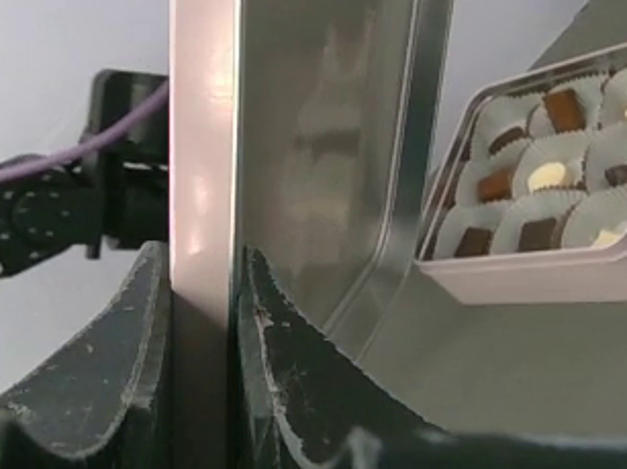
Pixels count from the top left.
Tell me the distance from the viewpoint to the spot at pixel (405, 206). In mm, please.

271 millimeters

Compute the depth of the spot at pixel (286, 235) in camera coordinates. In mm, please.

173 millimeters

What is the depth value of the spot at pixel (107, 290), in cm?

80.8 centimeters

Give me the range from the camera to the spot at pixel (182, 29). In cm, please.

10.1 centimeters

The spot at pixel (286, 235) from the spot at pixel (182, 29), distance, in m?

0.078 meters

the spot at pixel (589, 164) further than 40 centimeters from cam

Yes

